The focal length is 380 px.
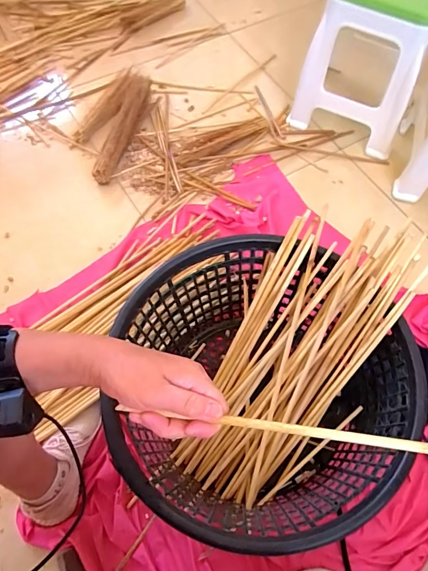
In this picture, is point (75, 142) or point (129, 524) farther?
point (75, 142)

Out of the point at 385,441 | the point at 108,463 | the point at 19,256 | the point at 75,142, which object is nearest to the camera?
the point at 385,441

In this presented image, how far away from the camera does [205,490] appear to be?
0.63 meters

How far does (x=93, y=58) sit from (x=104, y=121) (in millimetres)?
322

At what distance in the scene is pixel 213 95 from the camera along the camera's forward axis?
47.74 inches

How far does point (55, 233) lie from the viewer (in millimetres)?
1000

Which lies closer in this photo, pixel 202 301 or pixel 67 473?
pixel 67 473

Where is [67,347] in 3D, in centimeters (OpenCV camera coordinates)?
(-12.0, 5.4, 31.7)

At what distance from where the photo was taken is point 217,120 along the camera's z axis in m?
1.17

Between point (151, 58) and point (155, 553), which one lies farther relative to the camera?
point (151, 58)

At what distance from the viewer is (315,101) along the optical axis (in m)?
1.08

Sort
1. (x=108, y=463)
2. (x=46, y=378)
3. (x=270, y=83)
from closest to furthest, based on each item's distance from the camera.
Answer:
1. (x=46, y=378)
2. (x=108, y=463)
3. (x=270, y=83)

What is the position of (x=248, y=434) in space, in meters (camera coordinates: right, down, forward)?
(0.061, 0.267, 0.632)

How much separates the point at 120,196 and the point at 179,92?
0.40 metres

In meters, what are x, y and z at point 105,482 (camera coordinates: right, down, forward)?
(-0.201, 0.366, 0.662)

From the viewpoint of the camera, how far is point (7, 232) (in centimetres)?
101.0

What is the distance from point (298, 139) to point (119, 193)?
0.52 metres

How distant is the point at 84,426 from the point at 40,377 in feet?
1.38

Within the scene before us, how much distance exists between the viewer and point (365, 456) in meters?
0.58

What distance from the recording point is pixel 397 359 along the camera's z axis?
59.9cm

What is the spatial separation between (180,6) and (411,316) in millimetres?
1314

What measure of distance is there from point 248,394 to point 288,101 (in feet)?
3.16

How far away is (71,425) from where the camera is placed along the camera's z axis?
68.4cm
